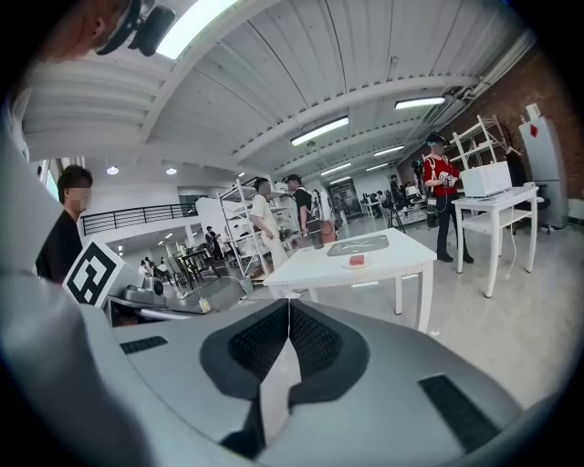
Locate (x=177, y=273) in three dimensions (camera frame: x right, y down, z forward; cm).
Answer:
(-247.7, 92.1, 243.4)

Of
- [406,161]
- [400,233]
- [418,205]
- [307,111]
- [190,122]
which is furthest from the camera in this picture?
[406,161]

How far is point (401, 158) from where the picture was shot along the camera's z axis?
13.423 feet

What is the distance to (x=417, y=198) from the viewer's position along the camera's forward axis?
8.180 ft

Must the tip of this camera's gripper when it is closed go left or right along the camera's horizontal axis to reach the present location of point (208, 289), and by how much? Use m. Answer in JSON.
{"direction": "left", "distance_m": 1.523}

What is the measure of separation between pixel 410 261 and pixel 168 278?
513.9 cm

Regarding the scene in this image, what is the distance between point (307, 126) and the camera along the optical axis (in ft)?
8.422

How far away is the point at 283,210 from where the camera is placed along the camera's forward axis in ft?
12.214

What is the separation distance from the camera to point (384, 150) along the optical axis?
4.036 metres

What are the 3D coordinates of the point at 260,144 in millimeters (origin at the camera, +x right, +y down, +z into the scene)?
(-631, -1778, 2529)

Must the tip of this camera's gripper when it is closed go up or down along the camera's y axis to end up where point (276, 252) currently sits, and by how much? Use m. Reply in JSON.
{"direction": "down", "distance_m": 0.219}

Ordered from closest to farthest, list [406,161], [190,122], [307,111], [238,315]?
1. [238,315]
2. [190,122]
3. [307,111]
4. [406,161]

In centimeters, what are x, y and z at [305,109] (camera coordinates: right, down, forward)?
(26.2, -227.4, 208.9)

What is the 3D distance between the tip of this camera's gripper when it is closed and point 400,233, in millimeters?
953

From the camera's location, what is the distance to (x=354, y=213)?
5279mm

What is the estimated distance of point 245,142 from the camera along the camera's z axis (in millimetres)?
2633

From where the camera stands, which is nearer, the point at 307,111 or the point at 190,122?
the point at 190,122

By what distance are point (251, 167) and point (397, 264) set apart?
153.58 inches

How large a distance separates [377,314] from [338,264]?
91.1cm

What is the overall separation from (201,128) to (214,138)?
1.240ft

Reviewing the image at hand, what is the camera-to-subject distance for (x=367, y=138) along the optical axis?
3.274m

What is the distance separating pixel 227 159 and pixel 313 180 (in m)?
3.357

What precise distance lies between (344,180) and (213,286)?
5.510 metres

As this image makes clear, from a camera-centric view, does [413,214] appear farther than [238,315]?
Yes

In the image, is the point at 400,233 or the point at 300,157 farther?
the point at 300,157

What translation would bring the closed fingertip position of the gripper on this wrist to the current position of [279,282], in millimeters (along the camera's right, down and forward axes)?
(-53, 214, 584)

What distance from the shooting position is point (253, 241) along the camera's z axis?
7.969ft
